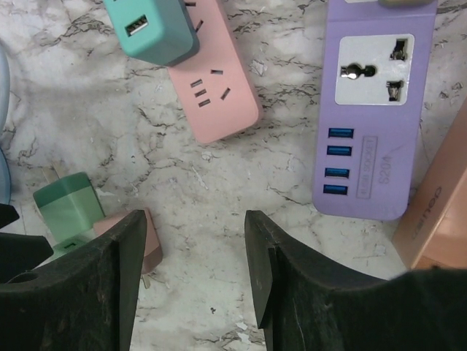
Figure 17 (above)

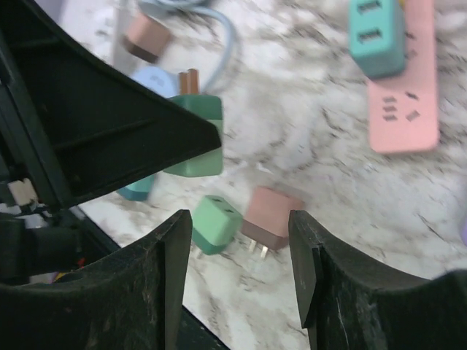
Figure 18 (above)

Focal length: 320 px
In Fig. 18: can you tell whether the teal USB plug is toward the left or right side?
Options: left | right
right

